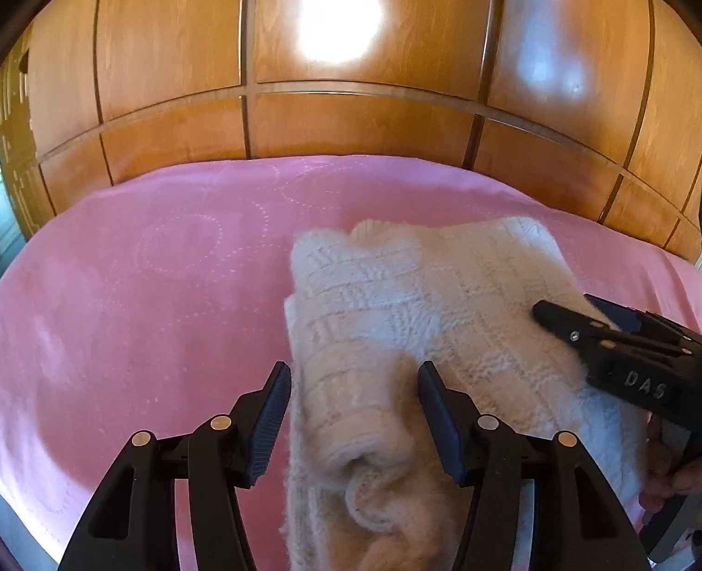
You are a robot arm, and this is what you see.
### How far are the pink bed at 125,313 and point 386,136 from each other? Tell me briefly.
0.426 metres

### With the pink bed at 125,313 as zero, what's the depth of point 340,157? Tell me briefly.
Around 0.217 metres deeper.

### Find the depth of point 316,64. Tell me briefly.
That's 0.327 metres.

